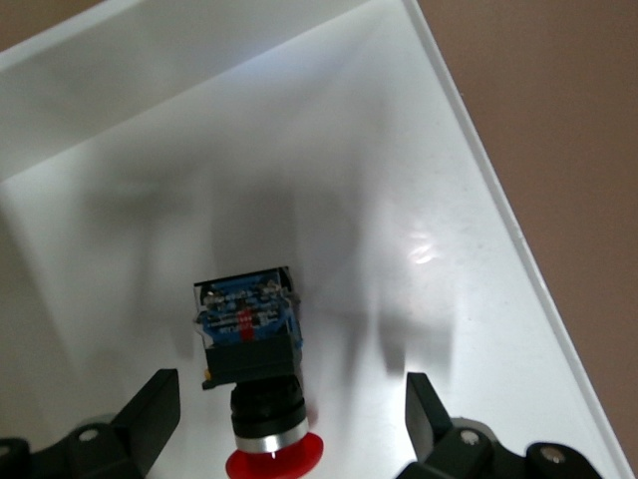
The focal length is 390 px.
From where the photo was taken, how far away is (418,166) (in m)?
0.166

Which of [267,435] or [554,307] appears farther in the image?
[554,307]

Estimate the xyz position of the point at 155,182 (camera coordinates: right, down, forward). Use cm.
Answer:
(-7.5, -2.6, 17.2)

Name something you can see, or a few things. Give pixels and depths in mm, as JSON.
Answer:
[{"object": "button", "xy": [251, 375], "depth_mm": 140}]

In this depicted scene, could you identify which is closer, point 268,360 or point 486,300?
point 268,360

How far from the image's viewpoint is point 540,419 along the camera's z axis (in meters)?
0.165

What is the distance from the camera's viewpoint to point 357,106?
0.544ft

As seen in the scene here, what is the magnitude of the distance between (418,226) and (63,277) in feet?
0.533

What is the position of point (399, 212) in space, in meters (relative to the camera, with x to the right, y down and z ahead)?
(0.033, -0.012, 0.166)

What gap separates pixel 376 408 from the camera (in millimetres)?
168

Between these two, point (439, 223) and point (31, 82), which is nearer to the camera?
point (31, 82)

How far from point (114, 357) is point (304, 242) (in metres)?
0.102

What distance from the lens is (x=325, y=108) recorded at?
167mm

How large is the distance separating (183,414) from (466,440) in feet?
0.412

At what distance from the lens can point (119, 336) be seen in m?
0.175

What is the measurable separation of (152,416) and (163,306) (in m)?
0.057

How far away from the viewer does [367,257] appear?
167 millimetres

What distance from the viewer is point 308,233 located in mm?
168
